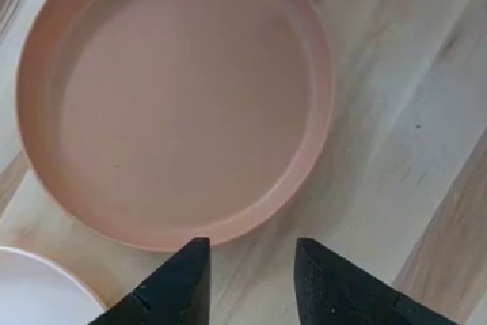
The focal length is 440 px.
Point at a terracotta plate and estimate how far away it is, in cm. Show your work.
Position in the image: (175, 76)
Endpoints: (16, 91), (333, 91)
Size in pixels = 333 − 16 = 317 px
Physical size ≈ 18.8 cm
Depth = focal length × physical size ÷ size in pixels = 440 × 18.8 ÷ 317 = 26.1 cm
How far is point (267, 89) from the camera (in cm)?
26.3
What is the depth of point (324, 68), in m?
0.251
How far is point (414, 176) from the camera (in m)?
0.249
